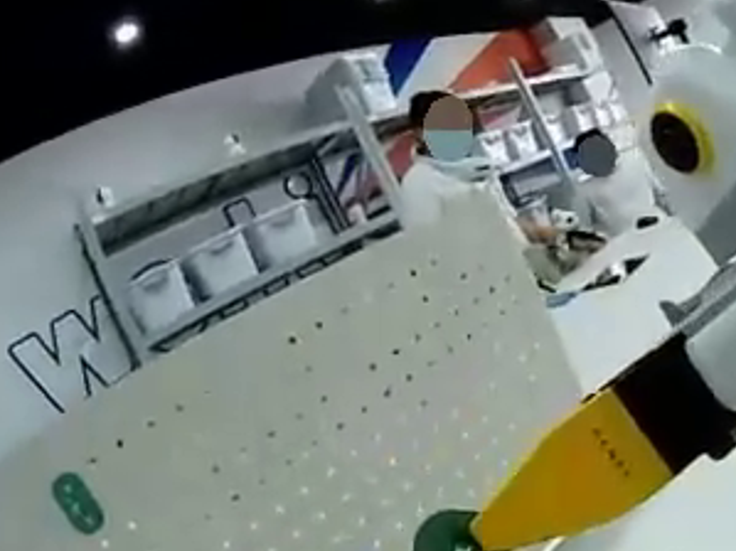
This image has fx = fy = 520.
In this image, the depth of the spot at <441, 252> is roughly 0.486 metres.
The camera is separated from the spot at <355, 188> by 3.313 metres.
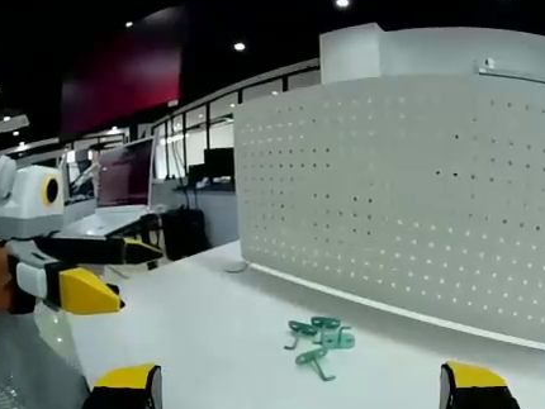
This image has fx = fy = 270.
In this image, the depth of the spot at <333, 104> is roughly 0.406 metres.
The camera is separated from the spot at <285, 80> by 4.015 metres.
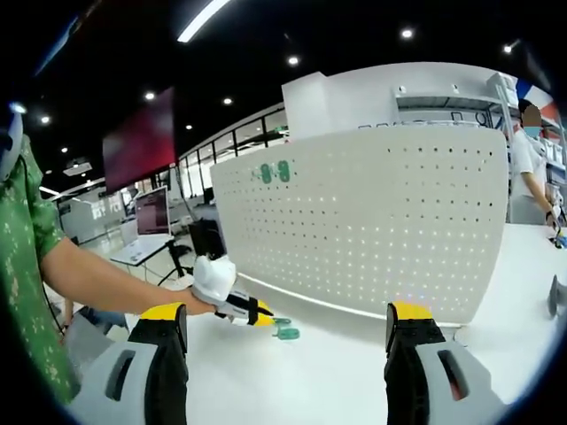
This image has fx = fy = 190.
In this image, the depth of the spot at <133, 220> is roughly 2.908 metres.
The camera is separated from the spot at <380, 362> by 0.221 metres.
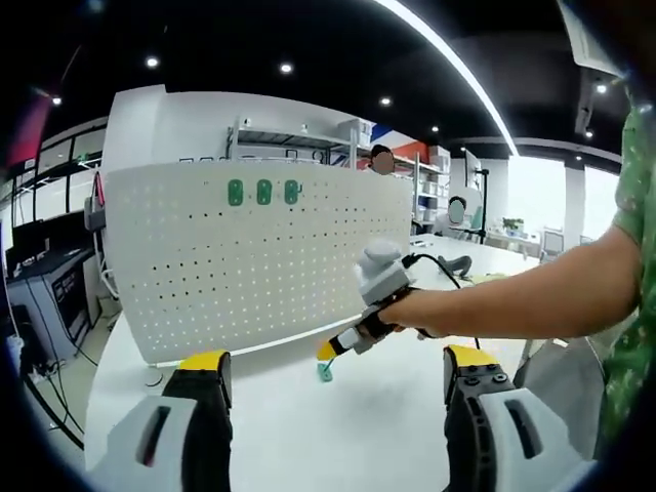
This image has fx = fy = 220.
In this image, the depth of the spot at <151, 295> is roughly 0.267 metres.
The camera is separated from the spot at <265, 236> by 0.373 metres.
